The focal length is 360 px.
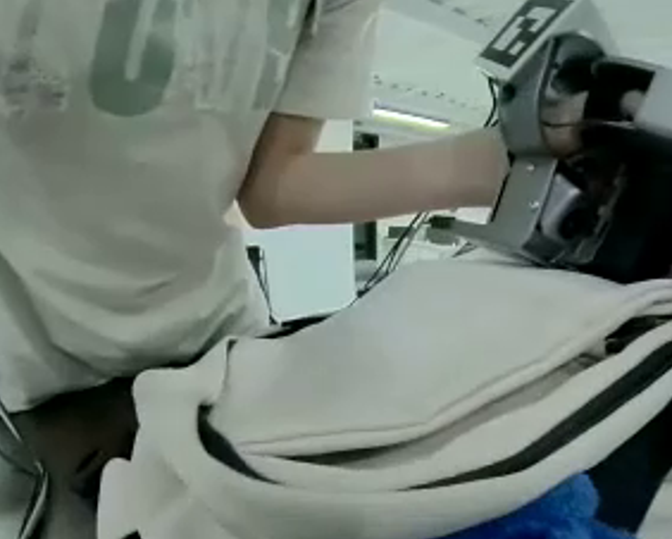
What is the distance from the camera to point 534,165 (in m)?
0.173

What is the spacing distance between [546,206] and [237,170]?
263 mm

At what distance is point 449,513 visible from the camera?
2.88 inches

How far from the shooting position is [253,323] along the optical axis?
0.424 m

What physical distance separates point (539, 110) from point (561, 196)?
0.043 meters

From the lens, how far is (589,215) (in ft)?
0.529

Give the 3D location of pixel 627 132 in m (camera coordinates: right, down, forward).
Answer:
(0.115, -0.068, 0.126)

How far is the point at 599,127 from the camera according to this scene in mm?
141

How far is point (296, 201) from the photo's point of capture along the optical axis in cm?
34.4

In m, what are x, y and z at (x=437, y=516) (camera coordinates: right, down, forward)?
(0.024, 0.062, 0.074)

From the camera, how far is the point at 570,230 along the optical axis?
16.4 cm

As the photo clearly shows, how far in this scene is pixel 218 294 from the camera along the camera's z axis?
1.251ft

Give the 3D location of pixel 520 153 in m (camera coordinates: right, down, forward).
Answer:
(0.092, -0.067, 0.182)

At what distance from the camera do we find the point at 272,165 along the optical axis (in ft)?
1.153
